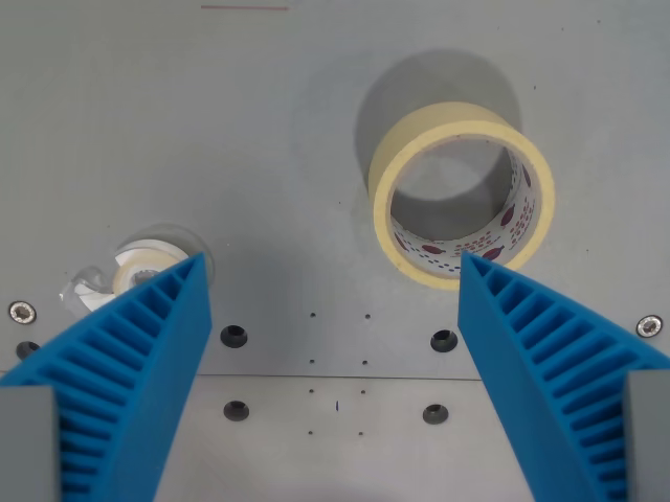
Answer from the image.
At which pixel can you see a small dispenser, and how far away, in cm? (137, 270), 37.6 cm
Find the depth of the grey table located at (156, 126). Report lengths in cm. Close to 35.6 cm.
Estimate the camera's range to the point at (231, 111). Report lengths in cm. 35.3 cm, roughly.
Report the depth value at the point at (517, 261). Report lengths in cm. About 33.9 cm.
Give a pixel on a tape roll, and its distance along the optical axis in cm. (460, 194), 37.7 cm
